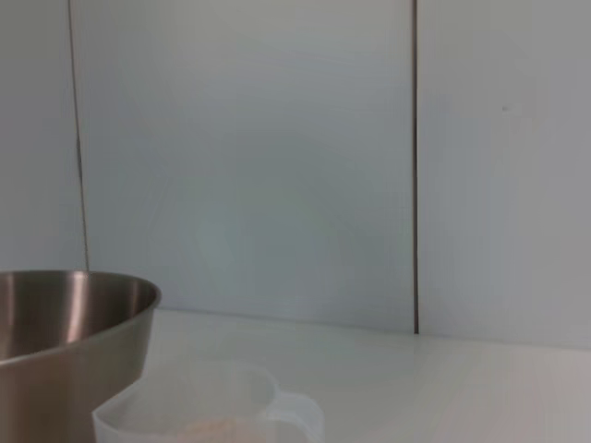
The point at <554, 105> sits 46.9 centimeters from the camera.
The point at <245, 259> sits 60.4 centimeters from the camera.
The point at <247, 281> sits 60.7 centimeters from the camera.
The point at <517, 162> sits 48.6 centimeters from the camera.
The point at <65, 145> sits 68.1 centimeters from the camera.
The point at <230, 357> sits 49.0 centimeters from the camera.
